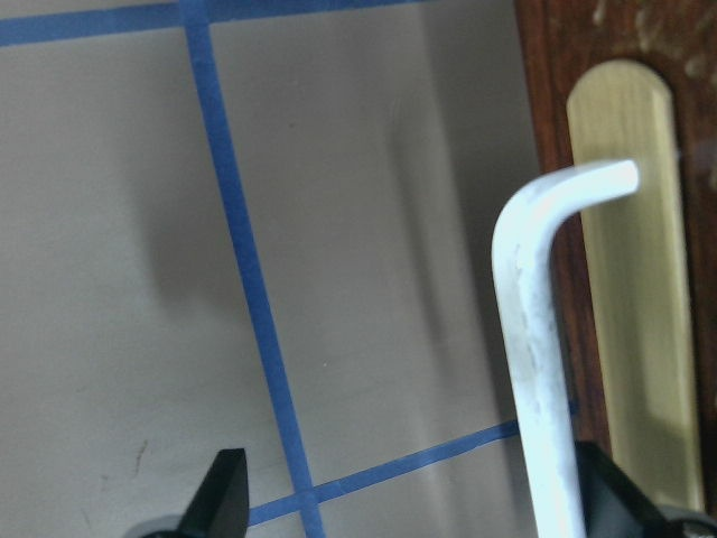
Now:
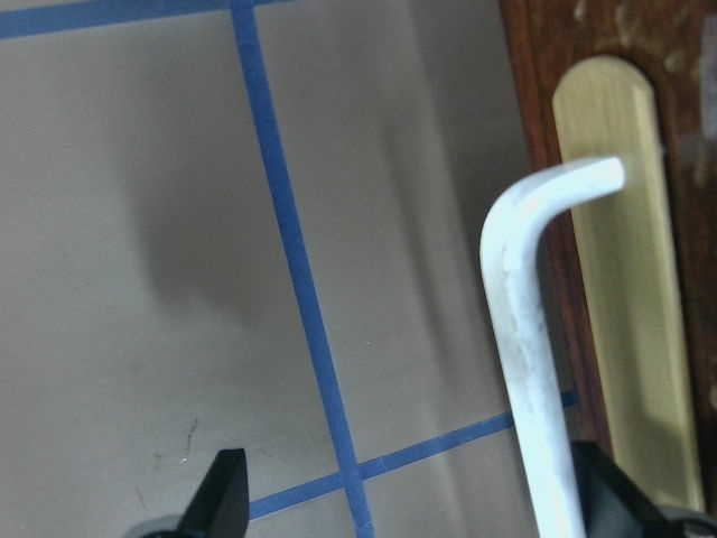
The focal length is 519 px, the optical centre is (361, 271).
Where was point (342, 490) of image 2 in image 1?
[296, 513]
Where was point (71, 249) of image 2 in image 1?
[16, 267]
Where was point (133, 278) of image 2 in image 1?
[81, 297]
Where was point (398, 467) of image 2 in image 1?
[355, 490]
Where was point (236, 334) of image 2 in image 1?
[188, 355]
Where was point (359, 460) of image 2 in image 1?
[314, 482]
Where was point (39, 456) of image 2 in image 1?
out of view
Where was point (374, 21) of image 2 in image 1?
[334, 41]
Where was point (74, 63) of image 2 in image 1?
[22, 78]
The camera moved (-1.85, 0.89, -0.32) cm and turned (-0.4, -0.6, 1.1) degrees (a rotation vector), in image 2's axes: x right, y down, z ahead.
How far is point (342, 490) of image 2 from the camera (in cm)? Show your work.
Same point in image 1: (296, 513)
Lens distortion: small
Corrected for the turn = (296, 513) rotated by (0.4, 0.6, -1.1) degrees = (306, 509)
Parallax in x = 306 - 342 = -36 px
Pixels from centre = 306 - 361 = -55 px
Depth = (focal length * move right - pixels from centre * move ahead) / parallax = (519 * (-1.85) - (-55) * (-0.32)) / (-36) = (-960.15 - 17.6) / (-36) = -977.75 / (-36) = 27.2 cm
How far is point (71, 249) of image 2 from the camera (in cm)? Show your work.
Same point in image 1: (16, 267)
Lens distortion: small
Corrected for the turn = (16, 267) rotated by (0.4, 0.6, -1.1) degrees = (24, 270)
Parallax in x = 24 - 71 = -47 px
Pixels from centre = 24 - 361 = -337 px
Depth = (focal length * move right - pixels from centre * move ahead) / parallax = (519 * (-1.85) - (-337) * (-0.32)) / (-47) = (-960.15 - 107.84) / (-47) = -1067.99 / (-47) = 22.7 cm
